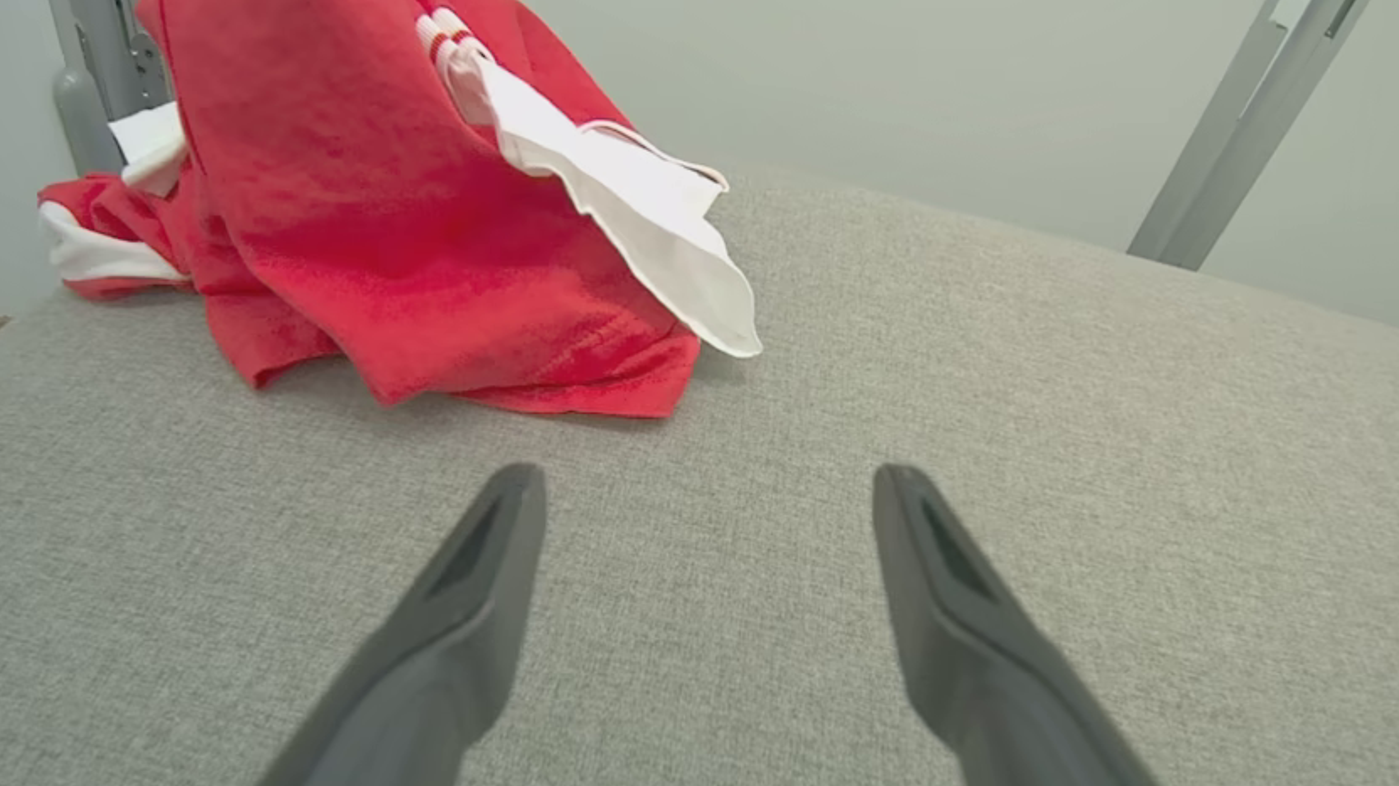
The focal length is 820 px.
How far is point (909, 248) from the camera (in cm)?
41.3
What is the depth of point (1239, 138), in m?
0.695
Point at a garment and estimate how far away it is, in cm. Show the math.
Pixel: (366, 241)
Edge pixels: (173, 85), (697, 347)
Size in the image = √((697 − 173)² + (347 − 85)²) = 586 px
Real size ≈ 16.7 cm
Depth = focal length × real size / size in the image = 820 × 16.7 / 586 = 23.4 cm
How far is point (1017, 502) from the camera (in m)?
0.277
